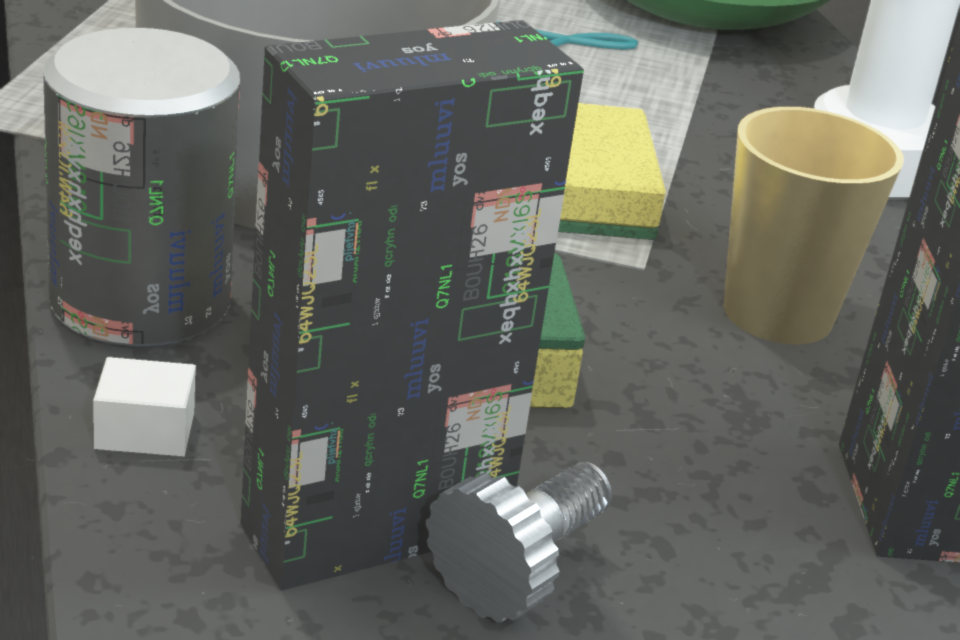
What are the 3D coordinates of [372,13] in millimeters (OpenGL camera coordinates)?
(-56, 160, -875)

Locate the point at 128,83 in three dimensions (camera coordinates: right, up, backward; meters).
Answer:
(-0.131, 0.088, -0.627)

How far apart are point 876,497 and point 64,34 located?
528 mm

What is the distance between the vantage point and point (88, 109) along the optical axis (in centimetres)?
61.7

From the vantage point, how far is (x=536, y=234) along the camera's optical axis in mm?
534

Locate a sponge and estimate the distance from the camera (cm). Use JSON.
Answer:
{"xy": [612, 175], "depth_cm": 79.0}

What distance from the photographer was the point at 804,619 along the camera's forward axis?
1.915 feet

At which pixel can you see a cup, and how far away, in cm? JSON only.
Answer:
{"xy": [802, 218], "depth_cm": 69.4}

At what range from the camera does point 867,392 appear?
64.3 centimetres

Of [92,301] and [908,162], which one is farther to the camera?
[908,162]

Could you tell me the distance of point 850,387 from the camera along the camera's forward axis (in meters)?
0.712

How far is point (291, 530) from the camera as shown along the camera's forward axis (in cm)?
55.1

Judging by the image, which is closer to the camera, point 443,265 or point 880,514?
point 443,265

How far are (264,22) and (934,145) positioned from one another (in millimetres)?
404

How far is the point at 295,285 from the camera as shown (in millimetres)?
505

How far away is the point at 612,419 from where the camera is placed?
26.46 inches

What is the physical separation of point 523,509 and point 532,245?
8.5 centimetres

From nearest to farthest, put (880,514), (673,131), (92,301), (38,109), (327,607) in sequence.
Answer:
(327,607) < (880,514) < (92,301) < (38,109) < (673,131)

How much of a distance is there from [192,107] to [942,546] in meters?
0.320
